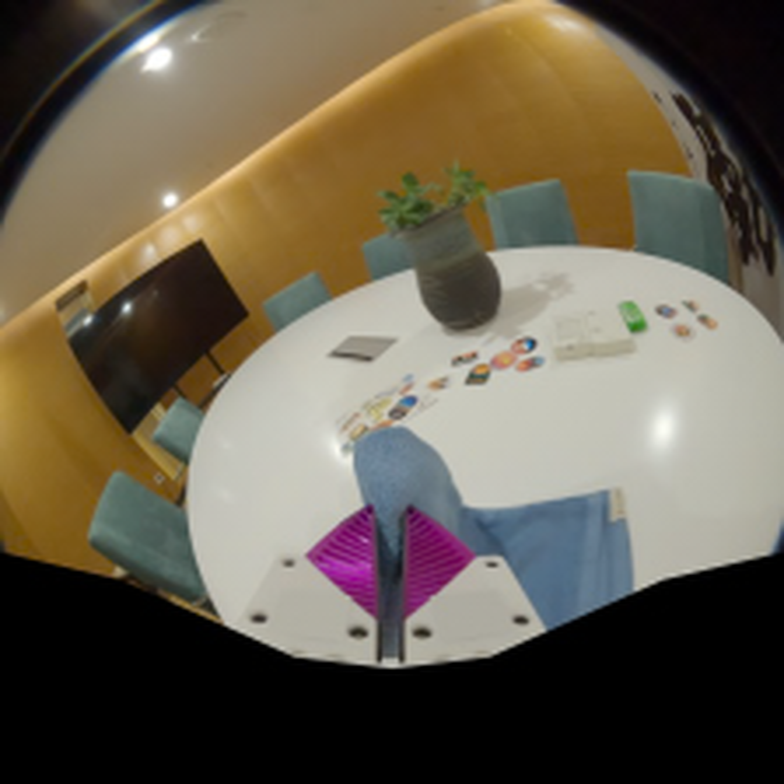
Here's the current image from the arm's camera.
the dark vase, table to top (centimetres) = 26.2
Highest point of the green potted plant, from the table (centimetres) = 35.0
